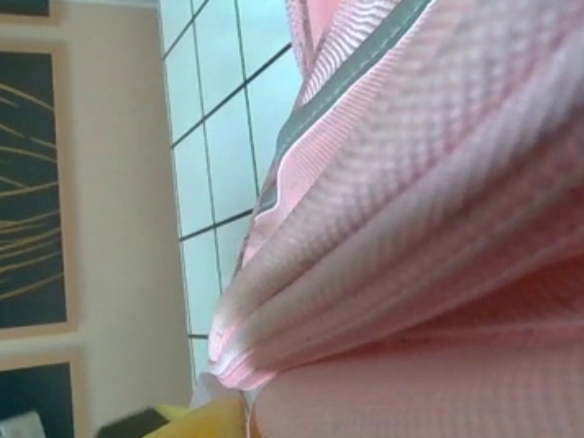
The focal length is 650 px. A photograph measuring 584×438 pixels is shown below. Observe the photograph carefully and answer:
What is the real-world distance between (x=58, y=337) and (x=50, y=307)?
0.03 metres

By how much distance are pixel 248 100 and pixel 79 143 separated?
11.96 inches

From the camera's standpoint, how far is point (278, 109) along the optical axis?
465 mm

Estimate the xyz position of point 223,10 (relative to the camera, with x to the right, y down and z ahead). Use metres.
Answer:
(-0.058, -0.178, 0.547)

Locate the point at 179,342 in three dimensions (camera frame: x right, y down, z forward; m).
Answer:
(-0.124, 0.135, 0.712)

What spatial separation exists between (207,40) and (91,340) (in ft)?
1.15

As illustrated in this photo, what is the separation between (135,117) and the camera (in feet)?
2.50

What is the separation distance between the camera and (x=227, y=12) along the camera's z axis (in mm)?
539

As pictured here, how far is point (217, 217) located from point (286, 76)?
0.579ft

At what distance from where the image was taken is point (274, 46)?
0.47 metres

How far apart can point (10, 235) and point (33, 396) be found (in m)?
0.17

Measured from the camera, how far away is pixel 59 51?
73.9 centimetres

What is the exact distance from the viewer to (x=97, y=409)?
2.282 feet

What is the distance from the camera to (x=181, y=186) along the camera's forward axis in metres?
0.67

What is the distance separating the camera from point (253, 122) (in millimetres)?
504

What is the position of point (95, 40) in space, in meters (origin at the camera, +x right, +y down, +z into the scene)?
(-0.235, -0.214, 0.759)

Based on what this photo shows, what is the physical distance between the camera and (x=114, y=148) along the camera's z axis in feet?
2.45
